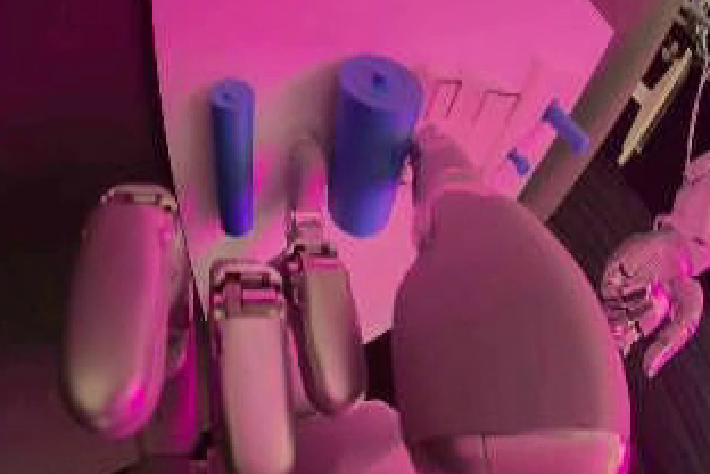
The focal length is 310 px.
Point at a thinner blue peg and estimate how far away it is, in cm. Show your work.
Location: (235, 151)
Endpoints: (230, 78), (230, 235)
Size in the image = 235 − 78 = 157 px
Real size ≈ 5.0 cm
Distance from the camera = focal length × real size / size in the image = 310 × 5.0 / 157 = 9.9 cm
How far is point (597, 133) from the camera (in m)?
0.474
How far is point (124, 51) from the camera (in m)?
0.068
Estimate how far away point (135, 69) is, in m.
0.074
